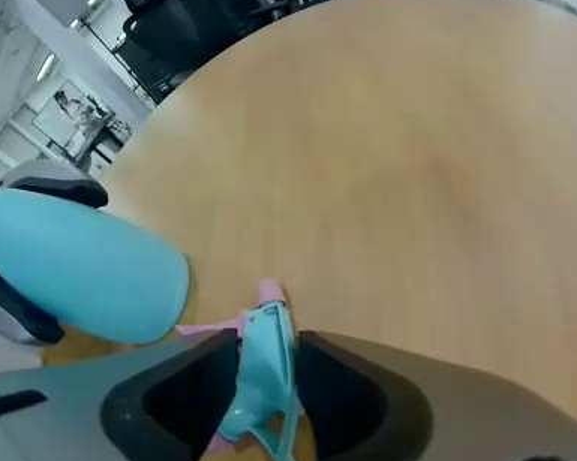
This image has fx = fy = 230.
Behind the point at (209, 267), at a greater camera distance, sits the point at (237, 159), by 50 mm.
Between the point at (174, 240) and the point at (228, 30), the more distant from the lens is the point at (228, 30).
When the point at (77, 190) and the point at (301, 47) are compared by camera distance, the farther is the point at (301, 47).
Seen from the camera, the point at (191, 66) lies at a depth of 1119 mm.
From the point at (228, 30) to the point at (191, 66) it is 373 mm.
